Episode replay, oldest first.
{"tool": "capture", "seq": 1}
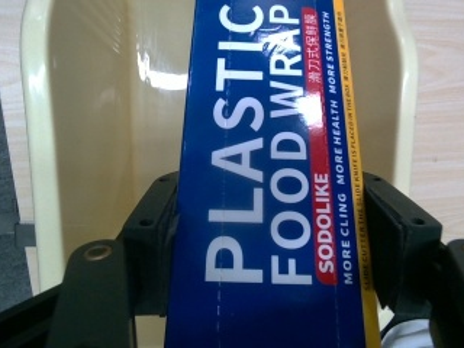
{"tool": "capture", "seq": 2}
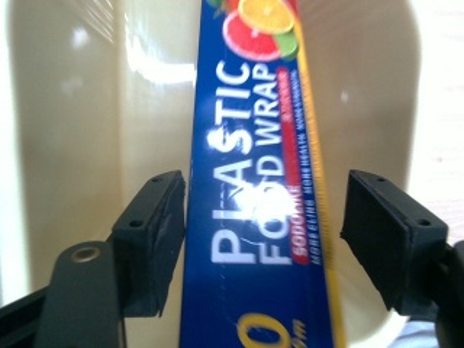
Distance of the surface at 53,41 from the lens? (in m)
It's roughly 0.136 meters from the lens.

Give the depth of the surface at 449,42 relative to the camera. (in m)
The surface at 449,42 sits about 0.294 meters away.

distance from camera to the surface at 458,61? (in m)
Roughly 0.299 meters from the viewpoint.

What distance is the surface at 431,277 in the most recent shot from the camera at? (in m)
That's 0.071 meters.

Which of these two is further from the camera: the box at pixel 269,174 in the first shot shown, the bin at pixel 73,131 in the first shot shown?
Farther: the bin

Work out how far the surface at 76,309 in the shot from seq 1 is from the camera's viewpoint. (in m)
Looks like 0.053 meters.

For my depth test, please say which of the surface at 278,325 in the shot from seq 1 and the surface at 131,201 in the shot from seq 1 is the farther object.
The surface at 131,201 in the shot from seq 1 is farther.

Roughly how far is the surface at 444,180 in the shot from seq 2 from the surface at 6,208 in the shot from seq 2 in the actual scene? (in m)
0.365 meters

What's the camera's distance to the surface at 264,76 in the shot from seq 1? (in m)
Depth: 0.105 meters.

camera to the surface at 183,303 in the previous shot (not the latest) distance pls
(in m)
The camera is 0.078 meters from the surface at 183,303 in the previous shot (not the latest).

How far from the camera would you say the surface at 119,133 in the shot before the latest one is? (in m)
0.242 meters.

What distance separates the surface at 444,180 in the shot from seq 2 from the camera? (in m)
About 0.320 meters from the camera.

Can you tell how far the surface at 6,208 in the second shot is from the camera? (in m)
Maybe 0.110 meters.

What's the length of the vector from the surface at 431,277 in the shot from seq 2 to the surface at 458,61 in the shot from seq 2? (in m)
Around 0.315 meters, point to point.

